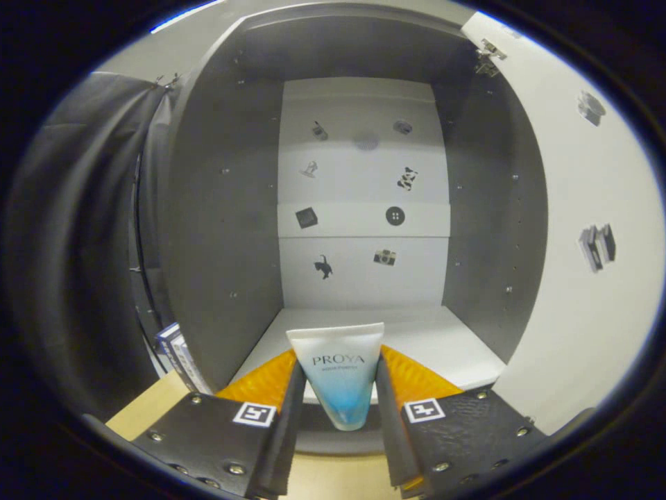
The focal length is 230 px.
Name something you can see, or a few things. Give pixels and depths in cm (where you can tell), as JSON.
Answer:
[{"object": "open cabinet", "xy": [224, 230], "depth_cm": 24.0}, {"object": "white back panel", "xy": [363, 187], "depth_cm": 43.1}, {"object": "small box", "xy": [178, 357], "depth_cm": 38.2}, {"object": "wooden tabletop", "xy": [147, 410]}, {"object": "white tube", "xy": [338, 367], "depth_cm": 11.0}]

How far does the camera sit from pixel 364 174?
1.403 ft

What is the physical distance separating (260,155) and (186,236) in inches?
9.08

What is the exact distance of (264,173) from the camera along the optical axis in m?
0.36

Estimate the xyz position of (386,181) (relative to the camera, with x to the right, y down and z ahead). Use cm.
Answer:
(10.6, -15.7, 42.7)

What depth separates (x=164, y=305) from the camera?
0.64 metres

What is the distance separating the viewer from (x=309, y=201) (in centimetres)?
43.8

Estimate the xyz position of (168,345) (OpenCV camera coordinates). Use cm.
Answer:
(-38.1, 24.3, 37.4)

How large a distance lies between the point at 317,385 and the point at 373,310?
0.34 m

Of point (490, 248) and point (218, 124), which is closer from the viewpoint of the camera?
point (218, 124)

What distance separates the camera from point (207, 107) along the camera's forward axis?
0.16 m

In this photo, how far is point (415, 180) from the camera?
423 millimetres

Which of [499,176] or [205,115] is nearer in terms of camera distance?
[205,115]

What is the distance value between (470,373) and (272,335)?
0.30 m

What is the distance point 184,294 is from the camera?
165 millimetres

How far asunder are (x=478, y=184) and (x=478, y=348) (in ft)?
0.97

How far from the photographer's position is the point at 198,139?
0.17 metres

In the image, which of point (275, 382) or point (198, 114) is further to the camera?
point (198, 114)
